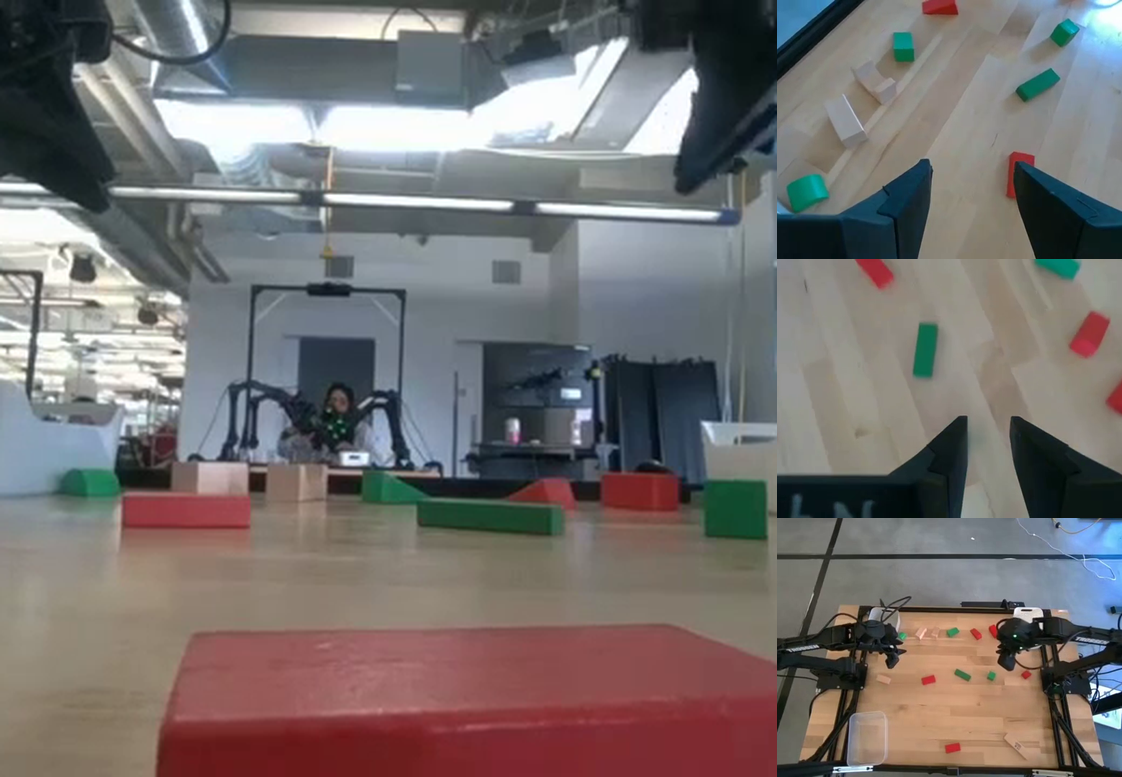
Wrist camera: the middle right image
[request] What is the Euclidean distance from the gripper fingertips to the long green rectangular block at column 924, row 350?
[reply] 23.5 cm.
